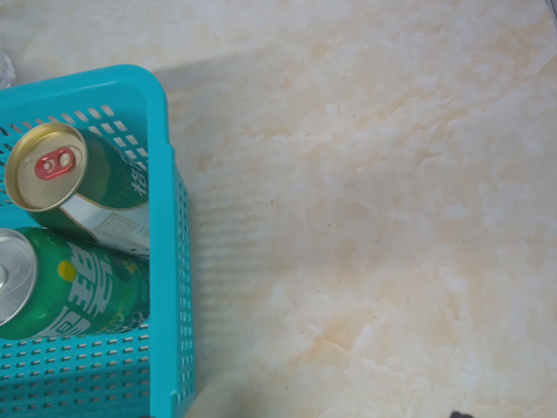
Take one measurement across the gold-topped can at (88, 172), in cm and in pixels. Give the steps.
Real size ≈ 6.1 cm
Opposite edges: (69, 235), (100, 136)
Size in the image = √((100 − 69)² + (235 − 136)²) = 104 px
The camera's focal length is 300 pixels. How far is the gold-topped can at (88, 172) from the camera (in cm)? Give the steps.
Depth = focal length × real size ÷ size in the image = 300 × 6.1 ÷ 104 = 17.6 cm
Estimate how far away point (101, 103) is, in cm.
21.3
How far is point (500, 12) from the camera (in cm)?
29.5
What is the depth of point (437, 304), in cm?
24.9
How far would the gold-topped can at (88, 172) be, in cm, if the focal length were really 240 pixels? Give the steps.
Depth = focal length × real size ÷ size in the image = 240 × 6.1 ÷ 104 = 14.1 cm
